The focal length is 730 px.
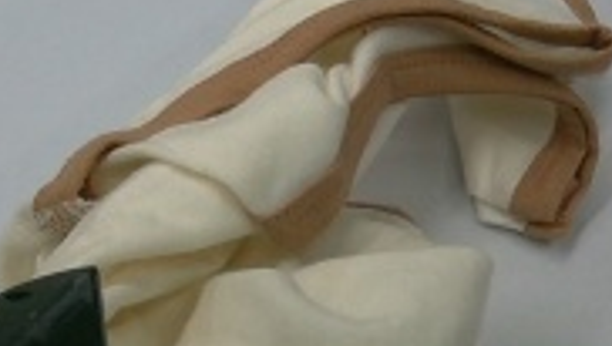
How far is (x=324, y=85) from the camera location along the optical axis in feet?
0.531

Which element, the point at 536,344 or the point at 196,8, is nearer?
the point at 536,344

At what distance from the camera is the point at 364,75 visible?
176 millimetres

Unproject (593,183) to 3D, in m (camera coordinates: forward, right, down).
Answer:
(0.212, 0.086, 0.003)

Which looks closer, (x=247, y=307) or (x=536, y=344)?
(x=247, y=307)

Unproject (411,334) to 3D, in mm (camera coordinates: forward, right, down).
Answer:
(116, 17, 26)

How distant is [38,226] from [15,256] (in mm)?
11

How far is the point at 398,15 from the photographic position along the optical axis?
181 mm

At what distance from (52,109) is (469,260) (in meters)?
0.184

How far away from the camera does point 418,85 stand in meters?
0.187

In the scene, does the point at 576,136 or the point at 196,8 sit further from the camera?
the point at 196,8

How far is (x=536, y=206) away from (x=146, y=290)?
113 mm

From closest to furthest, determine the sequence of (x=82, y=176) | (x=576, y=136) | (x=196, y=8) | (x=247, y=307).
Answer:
(x=247, y=307) → (x=82, y=176) → (x=576, y=136) → (x=196, y=8)

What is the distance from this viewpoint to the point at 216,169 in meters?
0.143

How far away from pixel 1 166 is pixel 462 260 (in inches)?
6.92

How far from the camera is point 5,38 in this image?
0.294m

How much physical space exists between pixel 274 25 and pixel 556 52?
0.239 feet

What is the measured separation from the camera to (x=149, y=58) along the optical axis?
27.5 centimetres

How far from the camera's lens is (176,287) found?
0.132 metres

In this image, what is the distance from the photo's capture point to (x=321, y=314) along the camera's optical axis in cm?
11.8

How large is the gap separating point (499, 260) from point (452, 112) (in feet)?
0.163

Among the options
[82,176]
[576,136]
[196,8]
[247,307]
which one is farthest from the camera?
[196,8]

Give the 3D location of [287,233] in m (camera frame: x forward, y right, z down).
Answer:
(0.147, -0.003, 0.012)
